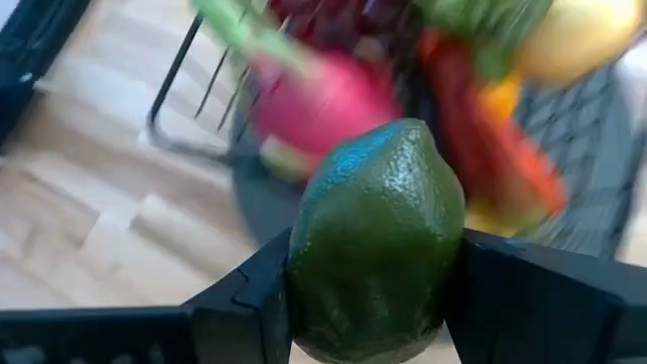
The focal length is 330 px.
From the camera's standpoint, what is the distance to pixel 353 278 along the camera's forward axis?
76 mm

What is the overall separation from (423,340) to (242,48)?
18.7 centimetres

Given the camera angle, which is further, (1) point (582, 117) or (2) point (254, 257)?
(1) point (582, 117)

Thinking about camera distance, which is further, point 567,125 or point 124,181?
point 124,181

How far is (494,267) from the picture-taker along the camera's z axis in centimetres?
6.8

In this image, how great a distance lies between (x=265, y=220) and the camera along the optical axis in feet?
1.071

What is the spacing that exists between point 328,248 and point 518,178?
0.157m

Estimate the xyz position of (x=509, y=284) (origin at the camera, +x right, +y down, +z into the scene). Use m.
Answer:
(0.035, 0.020, 0.063)

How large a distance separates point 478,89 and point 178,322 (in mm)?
213

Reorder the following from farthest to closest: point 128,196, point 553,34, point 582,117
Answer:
point 128,196 → point 582,117 → point 553,34

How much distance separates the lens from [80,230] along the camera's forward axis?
36.3cm

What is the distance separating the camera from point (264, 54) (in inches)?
7.42

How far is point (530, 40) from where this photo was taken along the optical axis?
19.9 cm

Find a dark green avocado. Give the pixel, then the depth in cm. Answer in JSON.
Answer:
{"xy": [376, 238], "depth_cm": 7.4}

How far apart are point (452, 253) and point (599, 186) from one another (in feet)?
0.935

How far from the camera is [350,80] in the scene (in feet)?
0.643

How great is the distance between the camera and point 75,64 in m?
0.418

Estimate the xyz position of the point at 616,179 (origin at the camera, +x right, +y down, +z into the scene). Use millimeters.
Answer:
(246, -4, 278)
